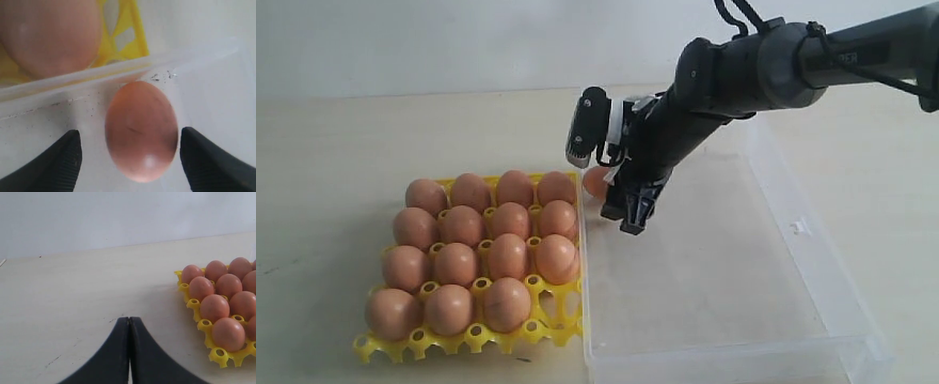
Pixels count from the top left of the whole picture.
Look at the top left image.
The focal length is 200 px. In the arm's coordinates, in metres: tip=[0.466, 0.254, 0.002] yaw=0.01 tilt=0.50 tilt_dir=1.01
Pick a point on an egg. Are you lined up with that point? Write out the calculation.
Egg: pixel (140, 129)
Going straight down, the gripper lands at: (129, 143)
Error right in the image ≈ -0.002 m
Error up in the image ≈ 0.012 m
Image right, in the arm's axes = (cos(yaw), sin(yaw)) = (cos(0.01), sin(0.01)) = (1.000, 0.010)
Image up, in the arm's axes = (-sin(yaw), cos(yaw)) = (-0.010, 1.000)
Move = error right * image right + error up * image up = -0.002 * (1.000, 0.010) + 0.012 * (-0.010, 1.000) = (-0.002, 0.012) m
Target = tip + move = (0.466, 0.254) + (-0.002, 0.012) = (0.464, 0.266) m
Length of the move = sqrt((-0.002)^2 + 0.012^2) = 0.012 m
Lined up (within 0.02 m)? 0.012 < 0.02, so yes
